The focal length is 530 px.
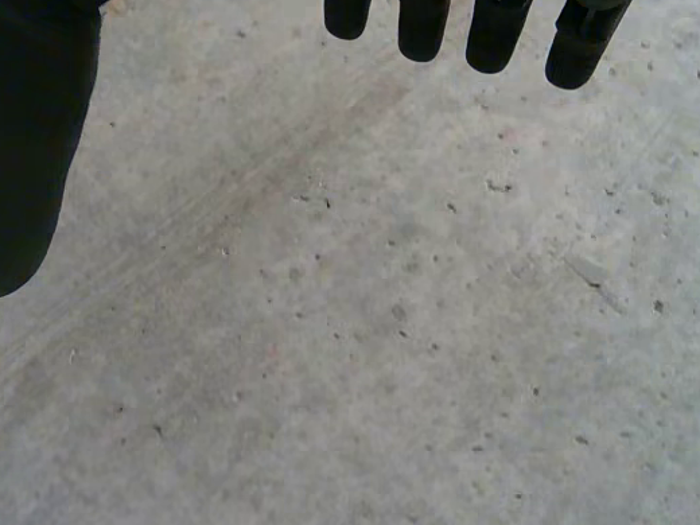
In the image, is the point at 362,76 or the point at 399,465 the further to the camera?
the point at 362,76

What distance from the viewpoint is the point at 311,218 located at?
1.723 ft

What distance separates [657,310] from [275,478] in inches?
15.56

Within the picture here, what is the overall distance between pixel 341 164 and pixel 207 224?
14.7cm

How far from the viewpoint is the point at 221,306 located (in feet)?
1.63

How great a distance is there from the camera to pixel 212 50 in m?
0.56

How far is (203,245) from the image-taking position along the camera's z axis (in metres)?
0.51

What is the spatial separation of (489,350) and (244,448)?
0.24m

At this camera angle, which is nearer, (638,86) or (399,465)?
(399,465)

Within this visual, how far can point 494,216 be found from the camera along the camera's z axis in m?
0.54

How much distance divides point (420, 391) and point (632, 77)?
0.42 meters

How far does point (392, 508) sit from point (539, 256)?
27.3 cm

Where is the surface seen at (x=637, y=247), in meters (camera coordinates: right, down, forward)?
(0.287, -0.016, 0.542)

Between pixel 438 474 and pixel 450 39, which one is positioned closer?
pixel 438 474

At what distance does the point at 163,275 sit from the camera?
50.1cm

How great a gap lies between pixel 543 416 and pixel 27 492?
1.513 ft

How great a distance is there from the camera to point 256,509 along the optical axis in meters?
0.46

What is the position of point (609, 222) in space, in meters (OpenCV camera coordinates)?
(0.261, -0.040, 0.547)

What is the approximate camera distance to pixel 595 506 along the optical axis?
1.569 ft

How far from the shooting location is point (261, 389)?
482mm

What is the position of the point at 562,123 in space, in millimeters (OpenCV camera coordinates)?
(225, -149, 571)
